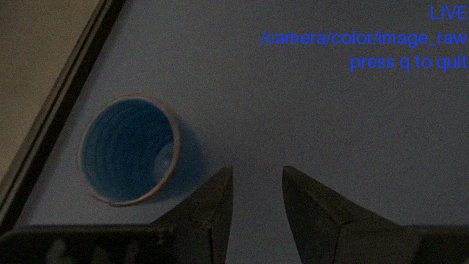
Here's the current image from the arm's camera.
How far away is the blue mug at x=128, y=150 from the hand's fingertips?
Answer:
approx 0.168 m
